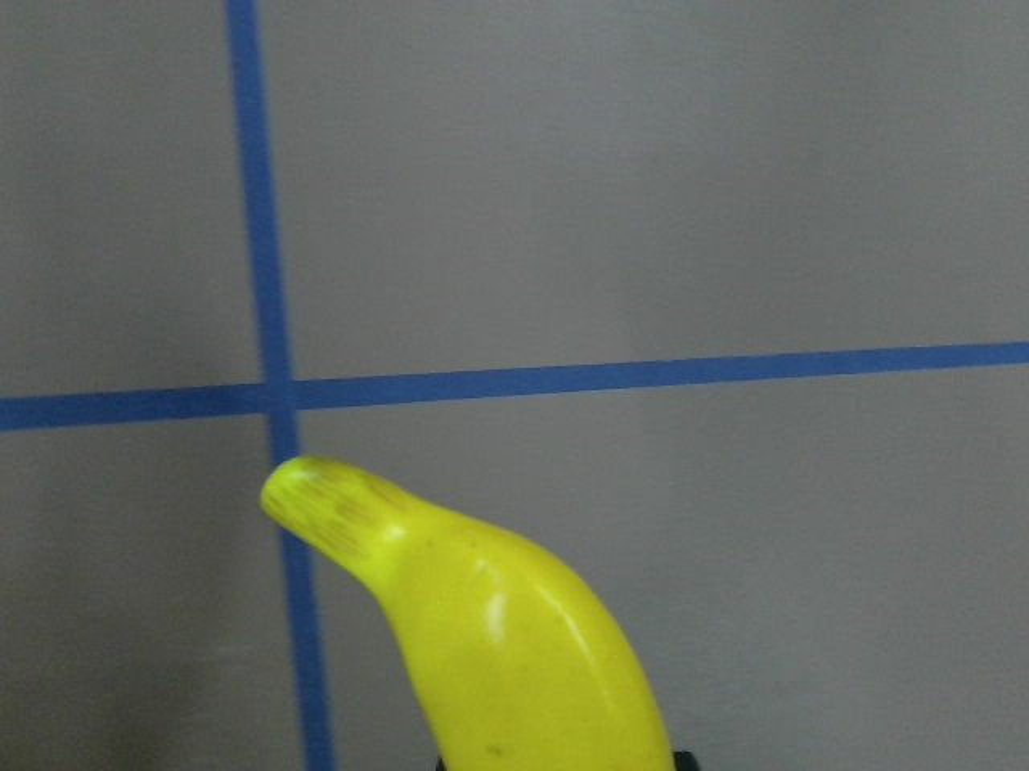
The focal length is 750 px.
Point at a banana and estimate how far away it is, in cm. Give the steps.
Pixel: (526, 675)
Opposite edges: (407, 666), (558, 560)
Size in pixels = sqrt((558 - 407)^2 + (666 - 560)^2) = 184 px
Actual size: about 3.3 cm
Depth = focal length * actual size / size in pixels = 750 * 3.3 / 184 = 13.5 cm
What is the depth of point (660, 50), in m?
0.294
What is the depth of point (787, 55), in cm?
31.1
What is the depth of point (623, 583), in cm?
28.5
